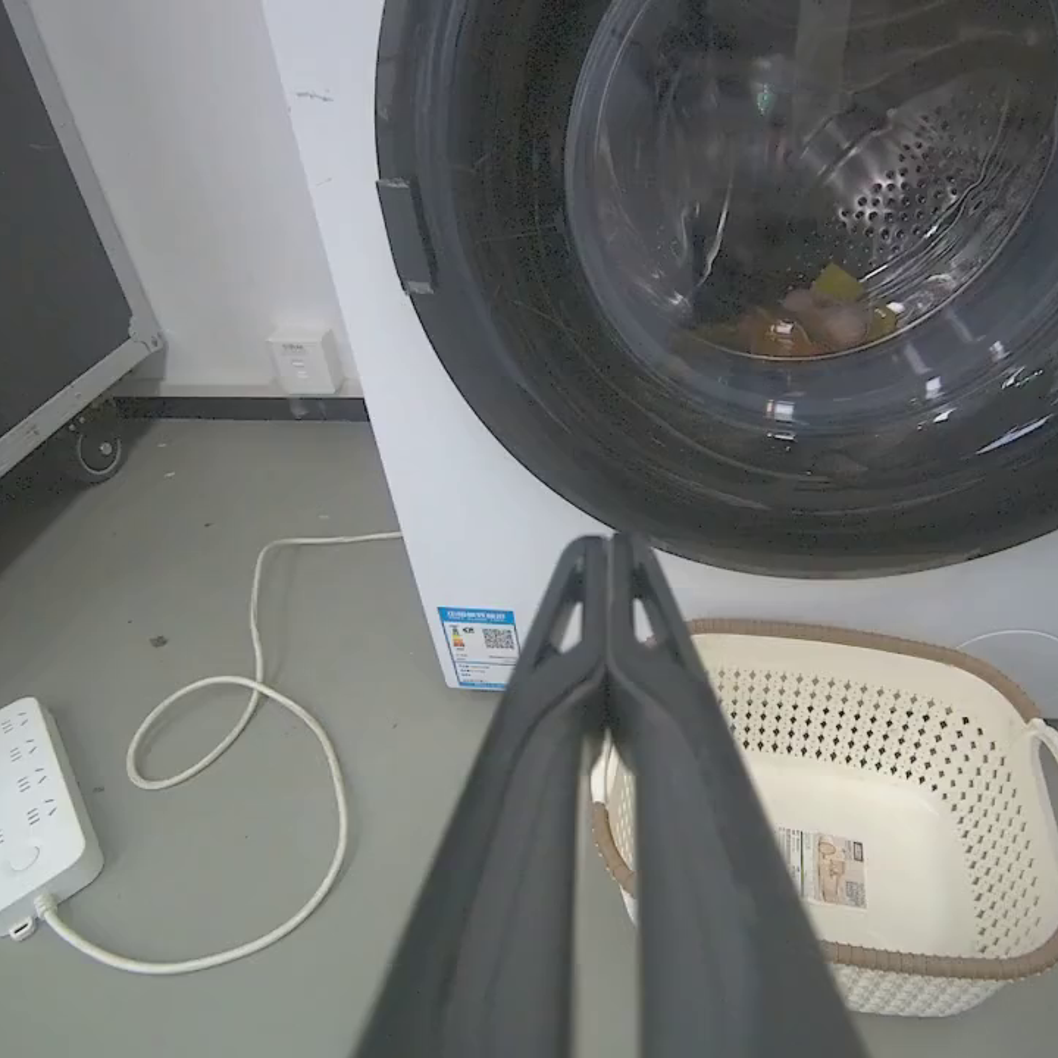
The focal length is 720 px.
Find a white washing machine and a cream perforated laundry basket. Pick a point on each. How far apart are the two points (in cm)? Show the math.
White washing machine: at (847, 284), depth: about 46.1 cm
Cream perforated laundry basket: at (892, 736), depth: about 61.2 cm
Difference across the image: about 35.0 cm
Depth difference = 61.2 - 46.1 = 15.1 cm
Straight-line distance = sqrt(difference across the image^2 + depth difference^2) = sqrt(35.0^2 + 15.1^2) = 38.1 cm
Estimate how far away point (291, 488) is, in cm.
105.7
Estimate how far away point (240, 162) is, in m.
0.97
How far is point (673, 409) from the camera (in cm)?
48.5
